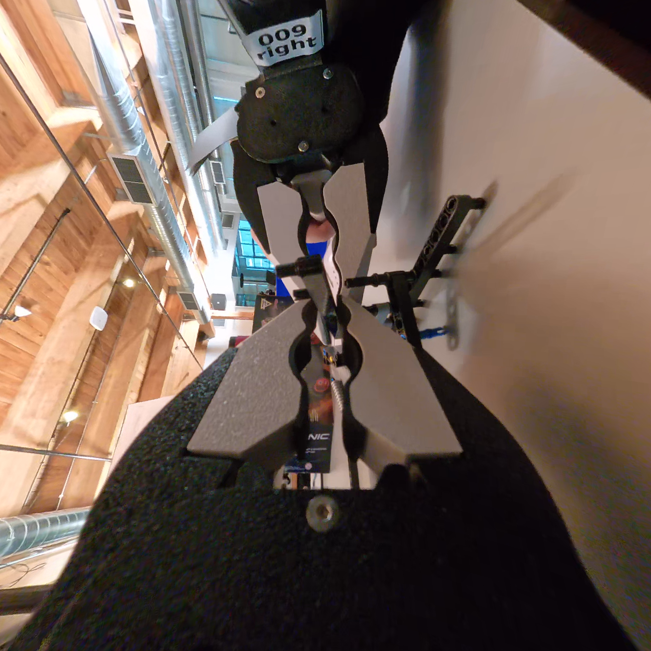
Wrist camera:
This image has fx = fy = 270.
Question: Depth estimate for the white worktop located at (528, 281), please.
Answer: approx. 0.10 metres

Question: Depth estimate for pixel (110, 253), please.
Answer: approx. 3.80 metres

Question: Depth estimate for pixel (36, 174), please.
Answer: approx. 2.66 metres

